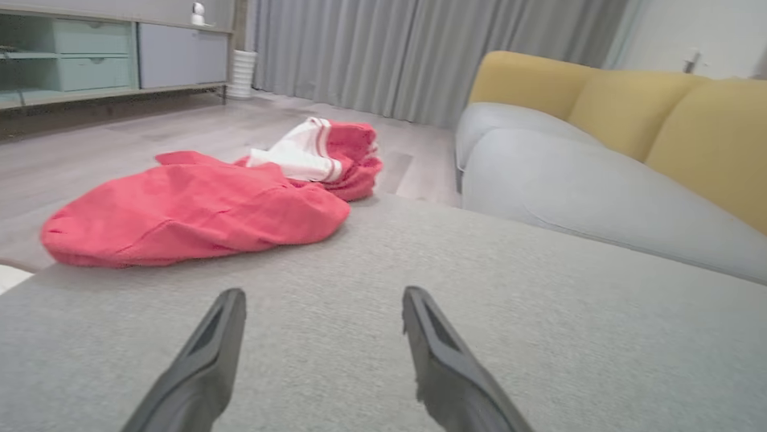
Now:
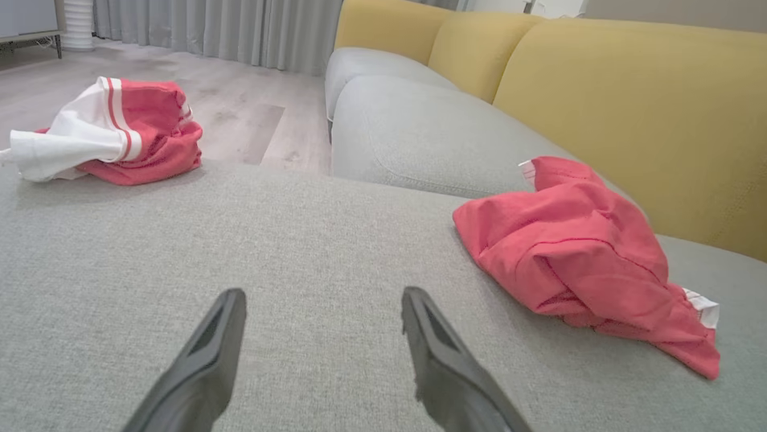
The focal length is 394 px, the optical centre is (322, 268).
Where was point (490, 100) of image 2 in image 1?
[642, 159]
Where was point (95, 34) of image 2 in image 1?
[252, 86]
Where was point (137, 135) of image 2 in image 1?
[338, 163]
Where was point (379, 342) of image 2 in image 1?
[559, 351]
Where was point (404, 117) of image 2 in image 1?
[551, 169]
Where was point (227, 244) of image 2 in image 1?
[412, 255]
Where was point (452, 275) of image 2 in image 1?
[625, 310]
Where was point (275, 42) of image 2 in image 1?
[408, 96]
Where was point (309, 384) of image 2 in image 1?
[499, 372]
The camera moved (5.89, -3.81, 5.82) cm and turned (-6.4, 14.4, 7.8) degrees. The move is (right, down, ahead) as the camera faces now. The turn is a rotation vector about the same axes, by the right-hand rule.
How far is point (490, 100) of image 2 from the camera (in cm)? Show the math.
In image 1: (642, 159)
Lens distortion: too large to triangulate
Depth ≈ 162.1 cm
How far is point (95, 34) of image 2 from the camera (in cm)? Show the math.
In image 1: (252, 86)
Lens distortion: small
Without the rotation = (252, 86) rotated by (6.4, -14.4, -7.8) degrees = (102, 29)
Disparity in x = 102 - 95 = 7 px, too small to triangulate
Depth ≈ 330.6 cm
